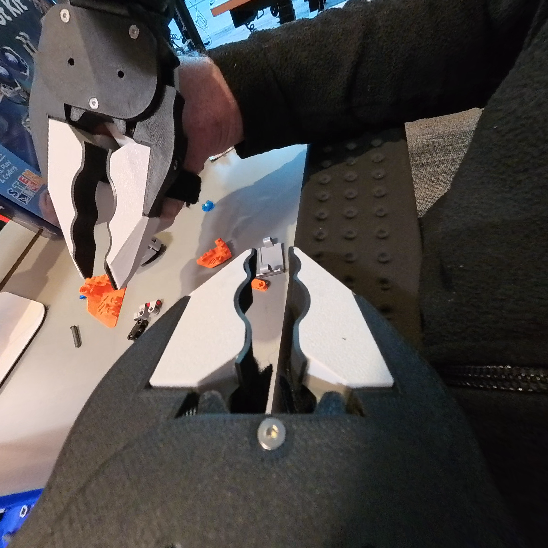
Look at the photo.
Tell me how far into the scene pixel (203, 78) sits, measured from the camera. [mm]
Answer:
About 159 millimetres from the camera.
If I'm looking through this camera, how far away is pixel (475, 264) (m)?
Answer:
Close to 0.093 metres.
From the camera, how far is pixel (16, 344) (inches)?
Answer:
11.5 inches from the camera.
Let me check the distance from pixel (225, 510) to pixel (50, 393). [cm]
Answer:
About 31.5 centimetres apart.
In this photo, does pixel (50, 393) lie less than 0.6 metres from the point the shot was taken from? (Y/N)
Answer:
Y
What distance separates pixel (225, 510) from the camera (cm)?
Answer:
Its depth is about 4.0 centimetres.
